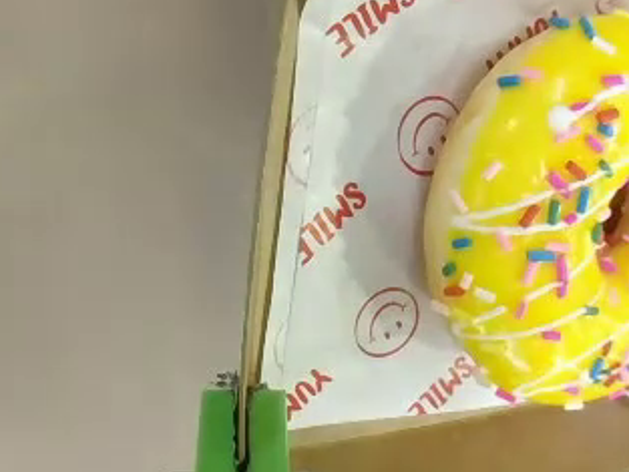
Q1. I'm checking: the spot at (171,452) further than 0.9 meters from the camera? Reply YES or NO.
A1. NO.

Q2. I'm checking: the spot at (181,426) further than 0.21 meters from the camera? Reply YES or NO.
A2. YES.

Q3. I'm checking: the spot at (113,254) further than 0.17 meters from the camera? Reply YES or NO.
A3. YES.

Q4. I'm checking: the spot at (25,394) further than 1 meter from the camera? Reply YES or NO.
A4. NO.

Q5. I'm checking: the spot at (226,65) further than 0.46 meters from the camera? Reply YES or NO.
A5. NO.

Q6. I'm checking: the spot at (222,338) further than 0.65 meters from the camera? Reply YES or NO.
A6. NO.

